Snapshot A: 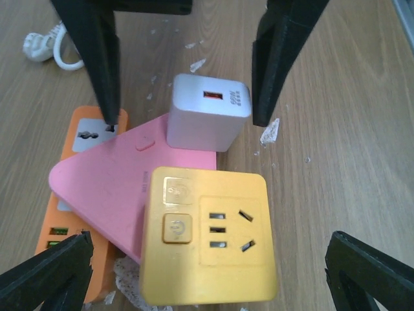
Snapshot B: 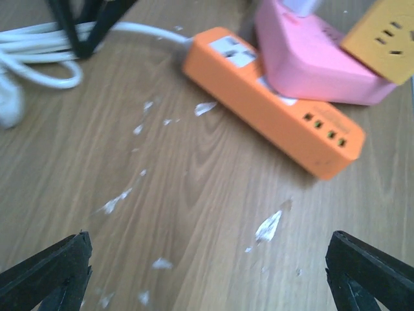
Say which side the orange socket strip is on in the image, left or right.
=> right
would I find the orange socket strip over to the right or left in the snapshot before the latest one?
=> left
